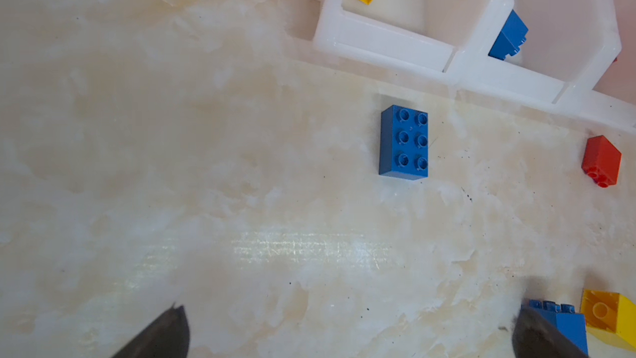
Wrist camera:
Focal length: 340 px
Along the approach direction, how far is the blue six-stud brick seen at (403,142) past the fingertips? No need to be exact.
Approximately 16 cm.
Does the blue six-stud brick seen at (403,142) lie on the left-hand or right-hand side of the gripper?
Right, no doubt.
